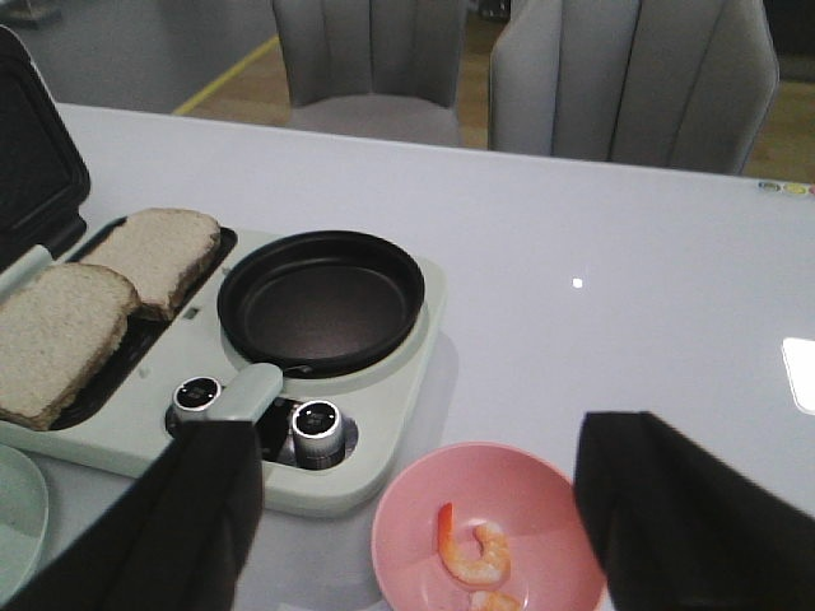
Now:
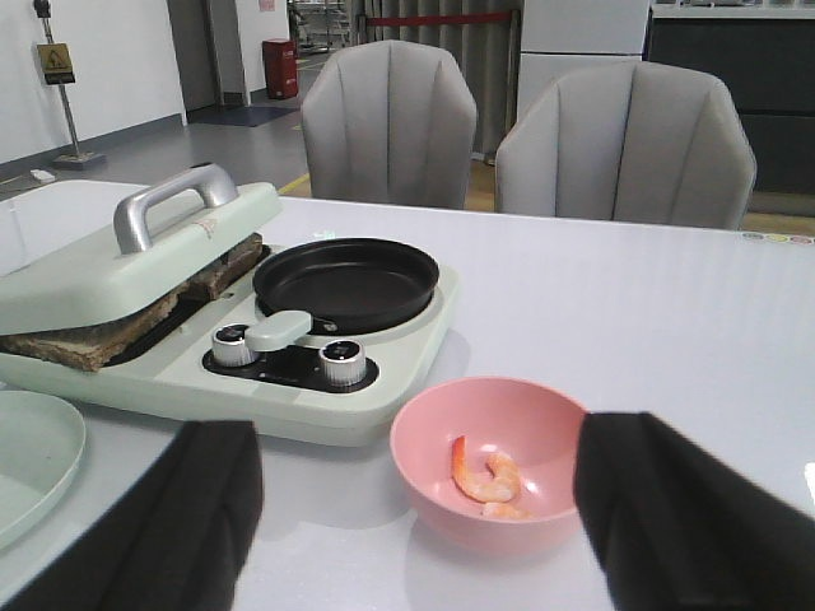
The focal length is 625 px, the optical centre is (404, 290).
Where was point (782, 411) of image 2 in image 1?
[784, 444]
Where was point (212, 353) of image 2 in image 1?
[174, 412]
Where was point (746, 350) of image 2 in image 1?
[751, 356]
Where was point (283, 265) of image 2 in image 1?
[250, 272]
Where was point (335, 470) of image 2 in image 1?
[315, 534]
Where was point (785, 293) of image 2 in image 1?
[796, 271]
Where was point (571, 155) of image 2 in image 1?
[573, 55]
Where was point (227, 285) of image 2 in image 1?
[184, 299]
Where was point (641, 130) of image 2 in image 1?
[653, 26]
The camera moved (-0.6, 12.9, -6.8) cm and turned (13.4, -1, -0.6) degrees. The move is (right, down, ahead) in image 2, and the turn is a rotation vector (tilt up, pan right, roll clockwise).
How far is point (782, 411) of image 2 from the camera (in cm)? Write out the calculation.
In image 1: (784, 444)
Lens distortion: small
Without the rotation = (784, 444) rotated by (-13.4, 1, 0.6) degrees = (833, 619)
Parallax in y = 619 - 411 = 208 px
Pixels from centre = 619 - 290 = 329 px
Depth = (focal length * move down - pixels from centre * move ahead) / parallax = (625 * 12.9 - 329 * (-6.8)) / 208 = (8062.5 - (-2237.2)) / 208 = 10299.7 / 208 = 49.5 cm
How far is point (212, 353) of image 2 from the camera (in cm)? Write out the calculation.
In image 1: (174, 412)
Lens distortion: small
Without the rotation = (174, 412) rotated by (-13.4, 1, 0.6) degrees = (167, 570)
Parallax in y = 570 - 353 = 217 px
Pixels from centre = 570 - 290 = 280 px
Depth = (focal length * move down - pixels from centre * move ahead) / parallax = (625 * 12.9 - 280 * (-6.8)) / 217 = (8062.5 - (-1904)) / 217 = 9966.5 / 217 = 45.9 cm
